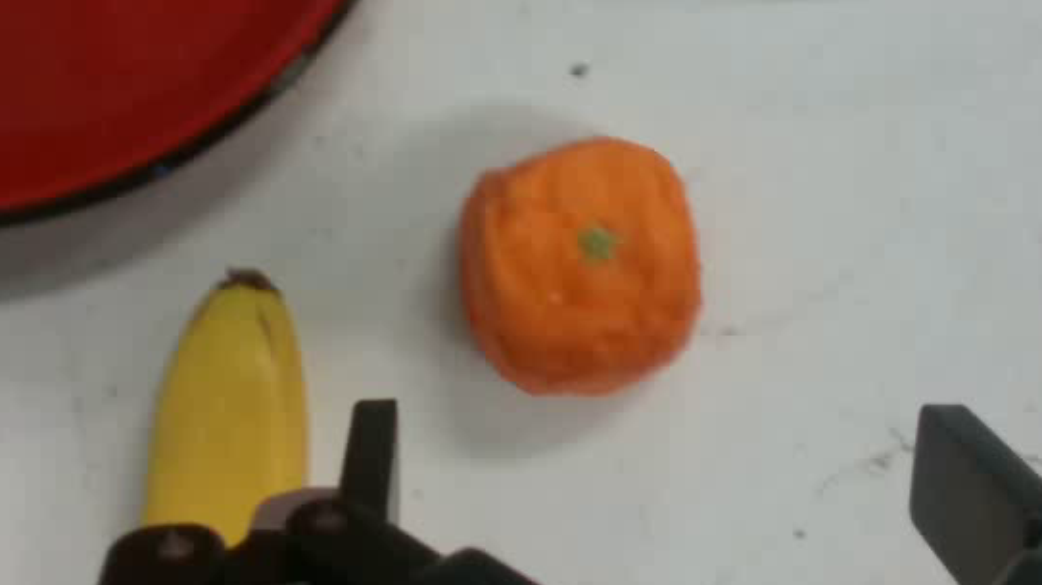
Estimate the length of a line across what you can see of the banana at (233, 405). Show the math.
Physical span ≈ 3.4 cm
Edges: (162, 395), (306, 417)
Span in the image = √((306 - 162)² + (417 - 395)²) = 146 px
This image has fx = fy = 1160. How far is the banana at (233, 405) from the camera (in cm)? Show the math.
Distance = focal length · physical span / span in the image = 1160 · 3.4 / 146 = 27.0 cm
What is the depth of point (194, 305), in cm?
30.0
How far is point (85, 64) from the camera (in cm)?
30.6
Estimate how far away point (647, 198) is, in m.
0.25
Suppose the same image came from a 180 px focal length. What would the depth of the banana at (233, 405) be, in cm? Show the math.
Distance = focal length · physical span / span in the image = 180 · 3.4 / 146 = 4.2 cm
